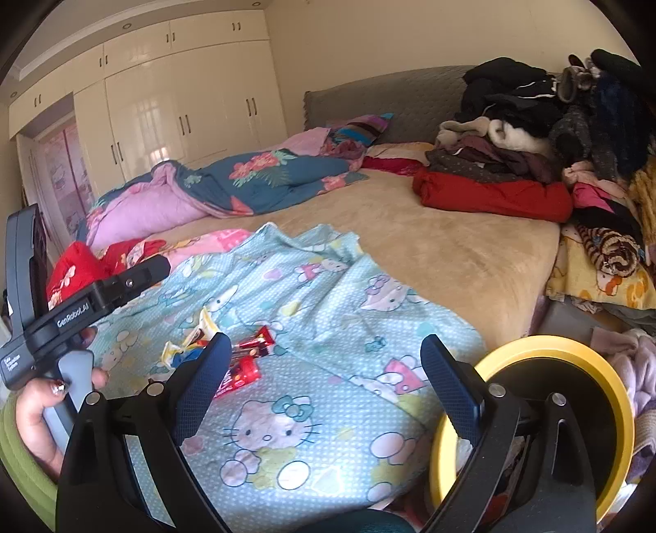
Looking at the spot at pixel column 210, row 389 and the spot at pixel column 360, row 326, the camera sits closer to the spot at pixel column 210, row 389.
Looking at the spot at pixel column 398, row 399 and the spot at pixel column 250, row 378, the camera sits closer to the spot at pixel column 398, row 399.
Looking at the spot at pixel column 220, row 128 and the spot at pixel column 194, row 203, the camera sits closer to the spot at pixel column 194, row 203.
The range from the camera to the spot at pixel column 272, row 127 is 2659 mm.
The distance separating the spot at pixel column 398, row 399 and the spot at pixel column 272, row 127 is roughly 3142 mm.
